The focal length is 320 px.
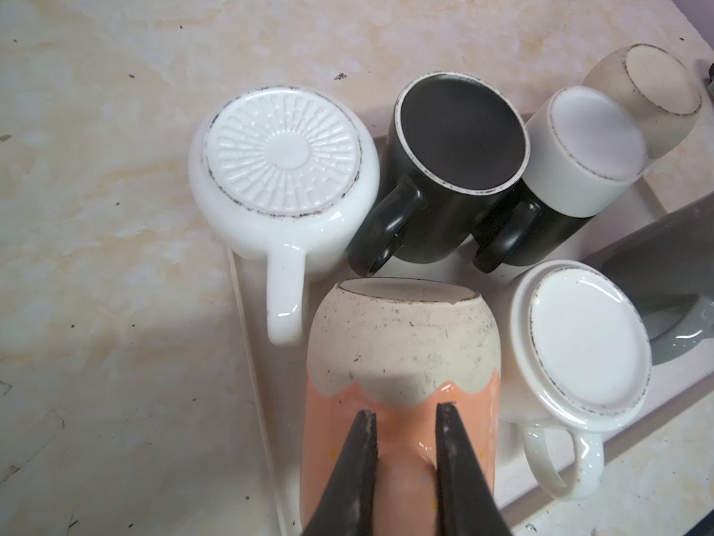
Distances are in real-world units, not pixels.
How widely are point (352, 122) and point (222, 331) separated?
5.76 inches

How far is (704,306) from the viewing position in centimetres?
15.4

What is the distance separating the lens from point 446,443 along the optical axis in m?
0.081

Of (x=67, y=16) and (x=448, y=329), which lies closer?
(x=448, y=329)

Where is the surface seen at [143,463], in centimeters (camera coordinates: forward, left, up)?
(19.8, 11.3, -9.7)

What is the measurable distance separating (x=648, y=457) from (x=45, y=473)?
14.56 inches

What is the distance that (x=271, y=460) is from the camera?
19.6 cm

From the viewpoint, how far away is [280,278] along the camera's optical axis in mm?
151

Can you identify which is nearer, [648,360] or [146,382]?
[648,360]

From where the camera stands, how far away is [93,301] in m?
0.222

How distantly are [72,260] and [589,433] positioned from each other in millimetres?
311

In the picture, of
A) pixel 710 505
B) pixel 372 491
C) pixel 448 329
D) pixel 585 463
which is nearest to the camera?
pixel 372 491

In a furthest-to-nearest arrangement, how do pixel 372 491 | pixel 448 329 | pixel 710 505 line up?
pixel 710 505 → pixel 448 329 → pixel 372 491

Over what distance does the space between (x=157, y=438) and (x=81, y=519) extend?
1.62 inches

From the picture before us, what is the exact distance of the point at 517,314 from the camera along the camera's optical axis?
0.159m

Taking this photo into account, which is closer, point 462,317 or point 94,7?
point 462,317

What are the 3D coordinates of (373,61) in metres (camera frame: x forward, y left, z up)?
(0.309, -0.017, 0.193)

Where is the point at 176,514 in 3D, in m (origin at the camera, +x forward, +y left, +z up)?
(0.192, 0.092, -0.120)

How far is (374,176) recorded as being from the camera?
6.54 inches

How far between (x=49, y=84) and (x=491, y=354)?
0.354 metres

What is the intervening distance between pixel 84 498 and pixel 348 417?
0.164 meters

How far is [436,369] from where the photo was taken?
0.111 m

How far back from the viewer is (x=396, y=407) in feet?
0.367
